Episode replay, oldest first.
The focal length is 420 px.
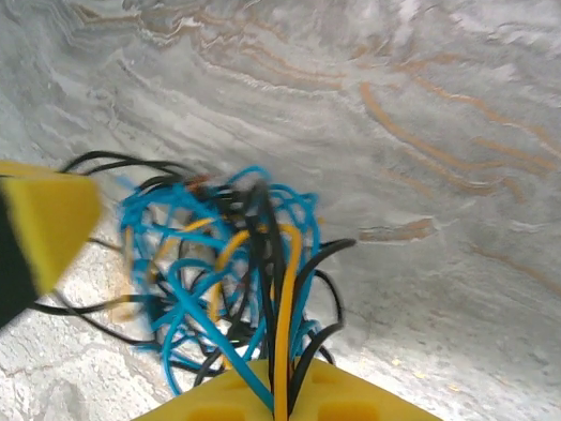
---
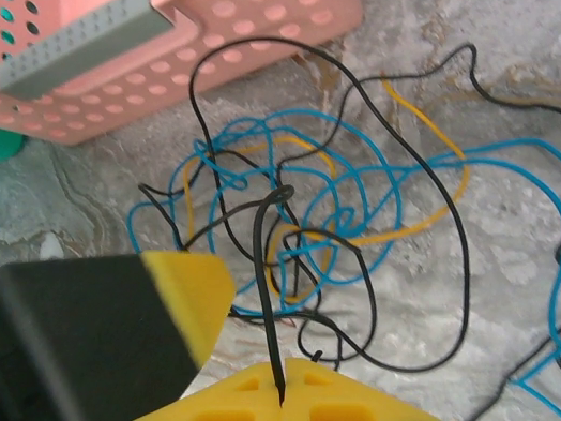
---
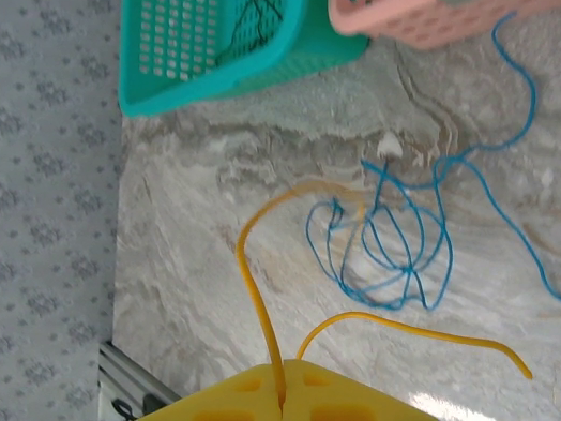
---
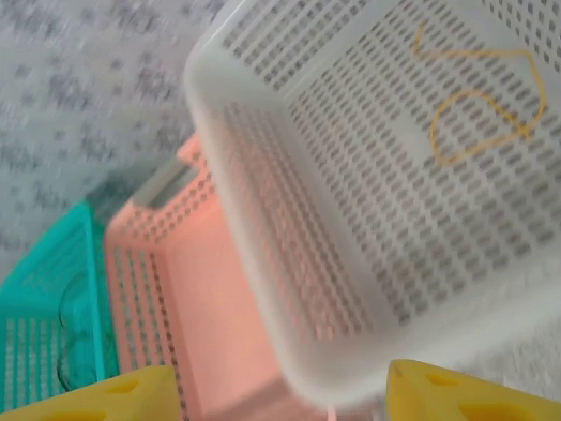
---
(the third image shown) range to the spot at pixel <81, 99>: 71 cm
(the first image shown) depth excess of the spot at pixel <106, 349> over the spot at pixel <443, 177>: 6 cm
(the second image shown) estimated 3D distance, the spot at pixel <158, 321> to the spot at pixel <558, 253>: 14 cm
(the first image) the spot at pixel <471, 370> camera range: 13 cm
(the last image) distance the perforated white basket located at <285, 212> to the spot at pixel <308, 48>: 18 cm
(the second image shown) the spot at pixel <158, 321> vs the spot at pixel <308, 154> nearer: the spot at pixel <158, 321>
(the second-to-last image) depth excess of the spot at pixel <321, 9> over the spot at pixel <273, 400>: 18 cm
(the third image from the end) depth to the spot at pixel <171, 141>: 23 cm
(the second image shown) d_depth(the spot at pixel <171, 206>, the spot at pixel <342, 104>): 3 cm
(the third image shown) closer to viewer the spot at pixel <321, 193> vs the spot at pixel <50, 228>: the spot at pixel <321, 193>
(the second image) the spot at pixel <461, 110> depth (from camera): 17 cm
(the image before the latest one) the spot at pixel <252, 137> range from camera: 42 cm
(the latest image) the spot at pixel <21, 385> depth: 53 cm
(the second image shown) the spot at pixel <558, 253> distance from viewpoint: 15 cm
